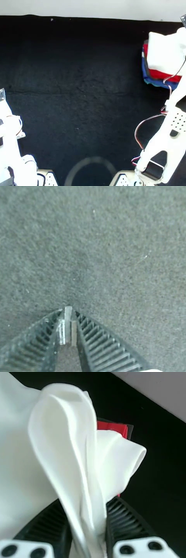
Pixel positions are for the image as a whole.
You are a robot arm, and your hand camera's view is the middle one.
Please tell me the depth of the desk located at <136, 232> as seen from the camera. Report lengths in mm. 141 mm
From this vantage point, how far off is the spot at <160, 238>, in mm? 143 mm
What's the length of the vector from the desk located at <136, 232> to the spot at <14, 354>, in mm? 96 mm
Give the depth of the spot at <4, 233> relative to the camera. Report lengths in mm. 138 mm
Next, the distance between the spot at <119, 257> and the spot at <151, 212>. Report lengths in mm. 33 mm
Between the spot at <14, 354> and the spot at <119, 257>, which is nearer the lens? The spot at <14, 354>
